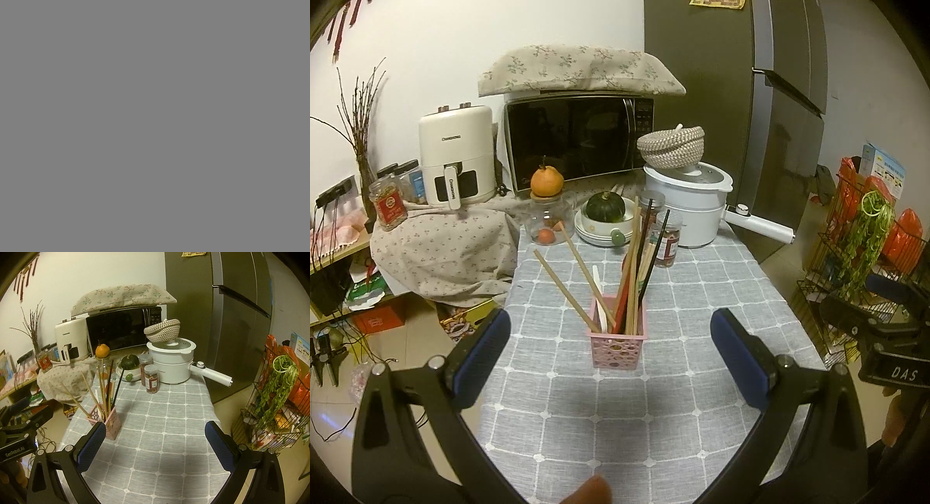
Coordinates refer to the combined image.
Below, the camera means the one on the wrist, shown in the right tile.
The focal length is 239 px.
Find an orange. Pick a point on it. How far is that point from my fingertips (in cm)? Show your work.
Where the fingertips would meet: pixel (609, 306), depth ~ 13.1 cm
Orange: pixel (547, 183), depth ~ 52.6 cm
Forward = object depth - fingertip depth = 52.6 - 13.1 = 39.5 cm
Right of the fingertips ~ -14.3 cm
Down from the fingertips ~ -17.7 cm
Straight-line distance = sqrt(forward**2 + right**2 + down**2) = sqrt(39.5**2 + (-14.3)**2 + (-17.7)**2) = 45.6 cm
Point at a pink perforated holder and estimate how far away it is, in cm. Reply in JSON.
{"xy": [617, 346], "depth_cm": 29.4}
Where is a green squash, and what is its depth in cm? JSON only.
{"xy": [605, 207], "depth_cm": 58.1}
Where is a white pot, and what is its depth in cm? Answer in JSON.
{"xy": [692, 215], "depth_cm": 53.4}
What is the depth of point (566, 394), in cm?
29.5
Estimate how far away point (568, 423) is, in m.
0.255
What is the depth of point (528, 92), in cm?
47.2
